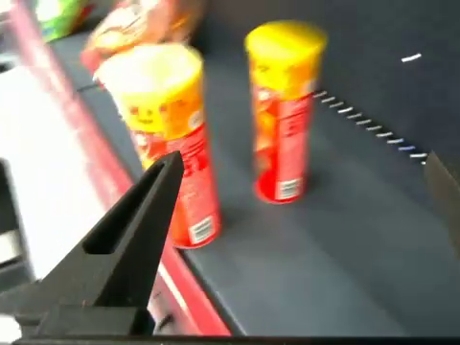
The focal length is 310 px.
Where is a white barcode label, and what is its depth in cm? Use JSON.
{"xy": [201, 229], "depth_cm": 34.2}
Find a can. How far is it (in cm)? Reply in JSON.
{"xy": [287, 42], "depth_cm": 28.2}
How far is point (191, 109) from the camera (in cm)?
23.3
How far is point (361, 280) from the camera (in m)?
0.353
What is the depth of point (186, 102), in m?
0.226
